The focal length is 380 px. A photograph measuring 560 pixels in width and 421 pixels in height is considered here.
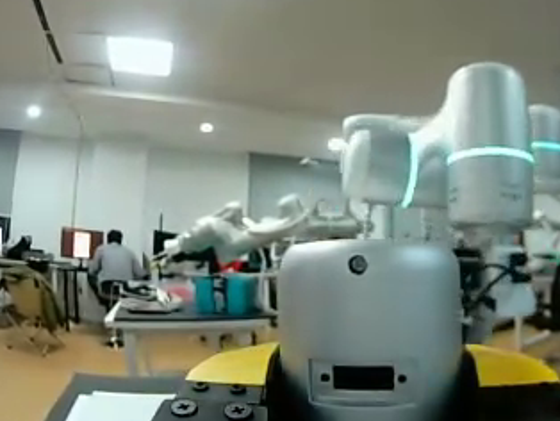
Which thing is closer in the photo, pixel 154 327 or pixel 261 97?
pixel 154 327

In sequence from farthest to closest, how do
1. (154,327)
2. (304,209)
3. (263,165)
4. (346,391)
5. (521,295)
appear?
(263,165) > (304,209) > (154,327) > (521,295) > (346,391)

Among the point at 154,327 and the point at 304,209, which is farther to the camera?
the point at 304,209

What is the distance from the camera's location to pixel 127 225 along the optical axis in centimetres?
458.9

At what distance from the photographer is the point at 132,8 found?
2332mm

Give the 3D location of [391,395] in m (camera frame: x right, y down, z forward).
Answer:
(0.023, 0.042, 0.075)

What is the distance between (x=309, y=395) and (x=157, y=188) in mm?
4982

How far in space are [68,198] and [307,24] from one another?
373.1 centimetres

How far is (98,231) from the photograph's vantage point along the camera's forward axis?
4.494 m

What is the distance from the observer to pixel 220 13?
2.438 metres

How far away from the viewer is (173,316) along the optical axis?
152.9cm

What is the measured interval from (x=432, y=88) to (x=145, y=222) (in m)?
3.739

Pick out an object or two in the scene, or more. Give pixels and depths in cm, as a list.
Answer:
- probe (371, 334): 7.8 cm

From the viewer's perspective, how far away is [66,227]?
410.9cm

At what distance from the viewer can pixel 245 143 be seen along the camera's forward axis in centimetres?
506.5

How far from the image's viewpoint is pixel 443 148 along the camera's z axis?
0.408 m

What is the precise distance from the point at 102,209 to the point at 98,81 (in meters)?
1.692

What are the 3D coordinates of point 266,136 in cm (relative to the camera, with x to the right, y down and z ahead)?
(-19.0, -94.3, 482.9)
